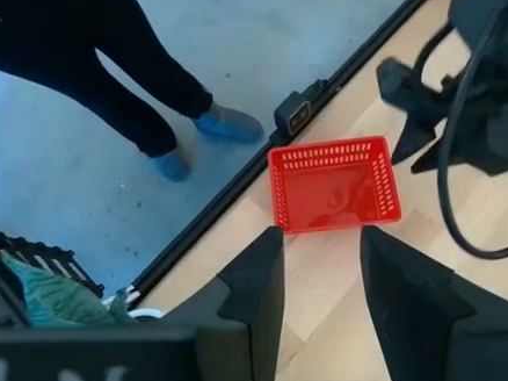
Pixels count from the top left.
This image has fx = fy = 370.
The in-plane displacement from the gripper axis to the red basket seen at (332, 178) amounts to 0.050m to the right and 0.129m down.
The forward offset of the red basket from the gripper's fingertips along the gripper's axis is 0.403m.
